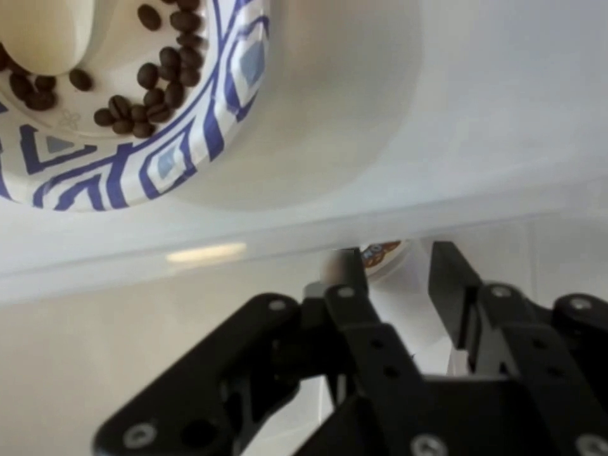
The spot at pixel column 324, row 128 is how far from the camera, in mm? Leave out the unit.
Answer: 230
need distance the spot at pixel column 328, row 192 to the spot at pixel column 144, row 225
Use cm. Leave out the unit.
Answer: 9.5
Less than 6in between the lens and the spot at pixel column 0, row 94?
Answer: no
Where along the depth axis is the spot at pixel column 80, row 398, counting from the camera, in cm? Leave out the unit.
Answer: 25.1
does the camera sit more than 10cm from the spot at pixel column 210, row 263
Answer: yes
